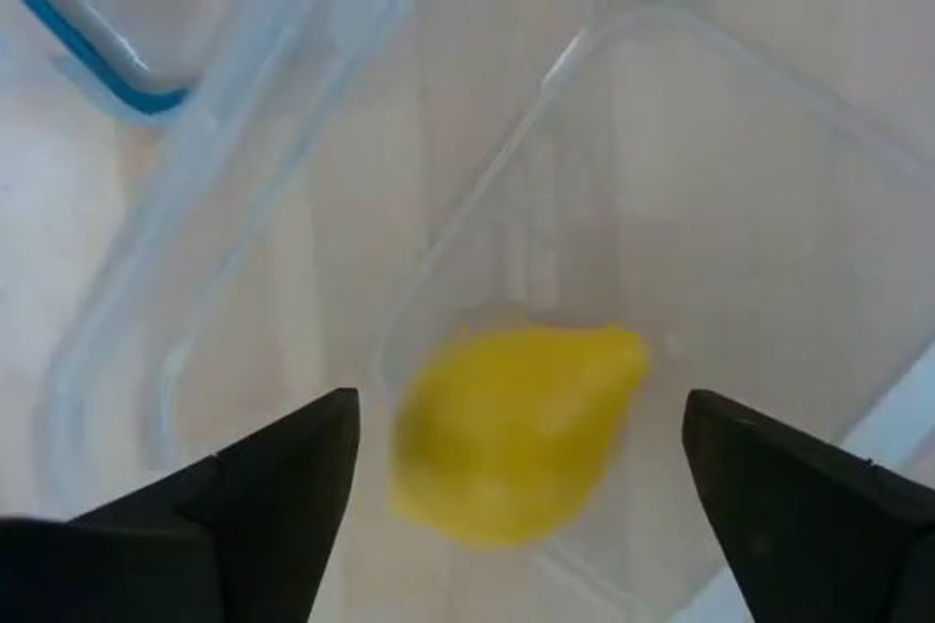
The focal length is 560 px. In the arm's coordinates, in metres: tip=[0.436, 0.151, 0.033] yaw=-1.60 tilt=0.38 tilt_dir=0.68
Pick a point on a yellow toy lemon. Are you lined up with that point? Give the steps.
Yellow toy lemon: pixel (509, 417)
Where the gripper would land: (536, 402)
Gap right in the picture ~ -0.005 m
Gap up in the picture ~ -0.003 m
Picture right, in the arm's axes = (cos(yaw), sin(yaw)) = (cos(-1.60), sin(-1.60)) = (-0.029, -1.000)
Picture up, in the arm's axes = (-sin(yaw), cos(yaw)) = (1.000, -0.029)
Move = gap right * picture right + gap up * picture up = -0.005 * (-0.029, -1.000) + (-0.003) * (1.000, -0.029) = (-0.003, 0.005) m
New position = tip + move = (0.436, 0.151) + (-0.003, 0.005) = (0.433, 0.156) m
Length of the move = sqrt((-0.003)**2 + 0.005**2) = 0.006 m
Lined up (within 0.02 m)? 0.006 < 0.02, so yes
